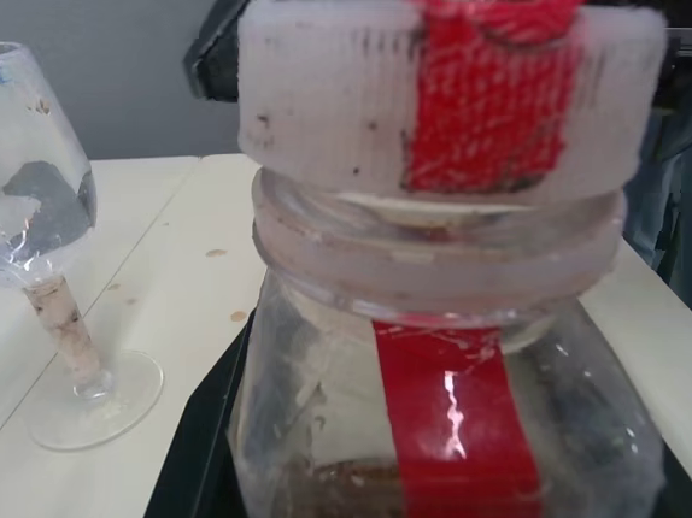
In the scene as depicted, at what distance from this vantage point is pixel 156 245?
413 millimetres

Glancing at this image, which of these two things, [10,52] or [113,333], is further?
[113,333]

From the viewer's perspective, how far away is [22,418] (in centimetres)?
26.2

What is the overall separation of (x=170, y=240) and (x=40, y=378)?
16.1 cm

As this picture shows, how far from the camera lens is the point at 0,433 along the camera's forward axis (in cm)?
25.5

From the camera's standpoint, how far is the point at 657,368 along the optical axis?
262 millimetres

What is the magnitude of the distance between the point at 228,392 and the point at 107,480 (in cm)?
20.6

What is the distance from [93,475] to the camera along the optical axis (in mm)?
231

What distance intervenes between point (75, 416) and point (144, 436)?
0.046 meters

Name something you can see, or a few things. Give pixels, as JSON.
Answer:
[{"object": "bottle", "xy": [450, 359]}, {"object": "clear stemmed wine glass", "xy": [40, 240]}]

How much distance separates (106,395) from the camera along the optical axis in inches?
10.67

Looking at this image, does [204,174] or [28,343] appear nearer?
[28,343]

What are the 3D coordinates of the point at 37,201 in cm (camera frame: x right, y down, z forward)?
(-12.4, -2.3, 19.1)

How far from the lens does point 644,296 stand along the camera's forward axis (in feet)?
1.025

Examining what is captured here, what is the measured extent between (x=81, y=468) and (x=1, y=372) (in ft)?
0.345

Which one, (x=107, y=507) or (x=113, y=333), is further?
(x=113, y=333)

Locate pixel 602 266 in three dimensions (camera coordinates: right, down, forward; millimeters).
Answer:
(36, 1, 66)

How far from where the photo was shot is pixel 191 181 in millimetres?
528
